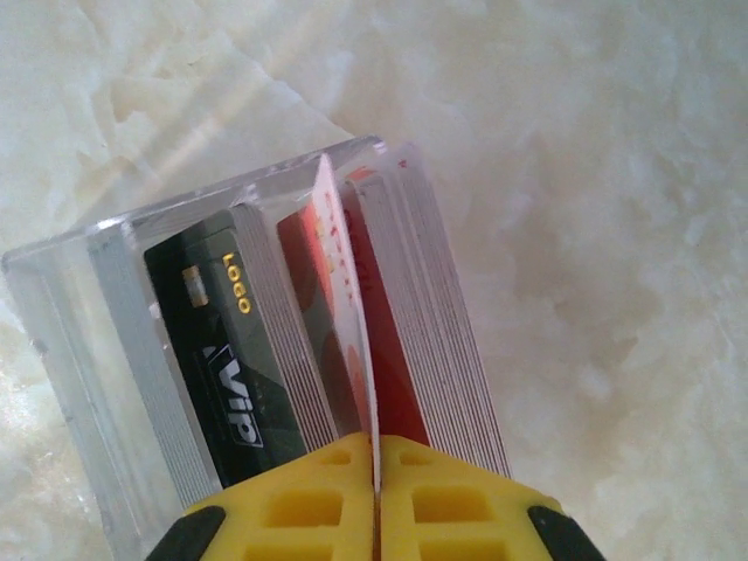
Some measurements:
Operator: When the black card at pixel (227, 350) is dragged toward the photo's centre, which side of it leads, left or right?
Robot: right
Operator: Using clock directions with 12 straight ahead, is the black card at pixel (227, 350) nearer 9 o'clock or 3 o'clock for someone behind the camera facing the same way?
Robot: 9 o'clock
